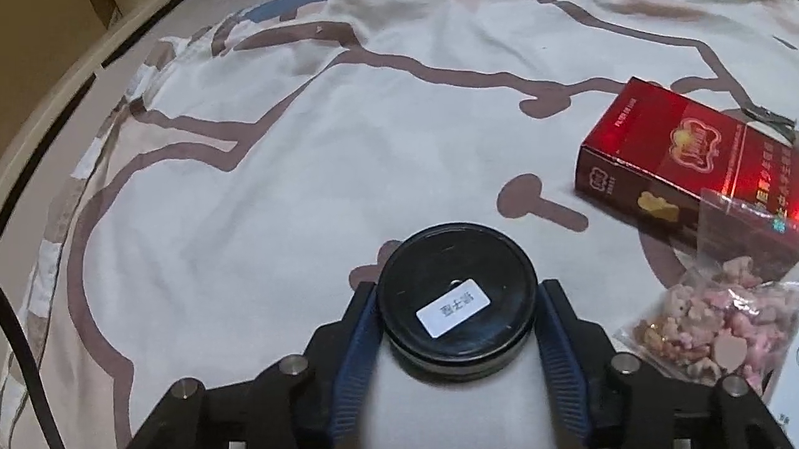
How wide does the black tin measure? 1.7 in.
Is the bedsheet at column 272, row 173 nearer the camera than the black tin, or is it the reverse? The black tin.
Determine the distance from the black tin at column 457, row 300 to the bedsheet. 4.0 in.
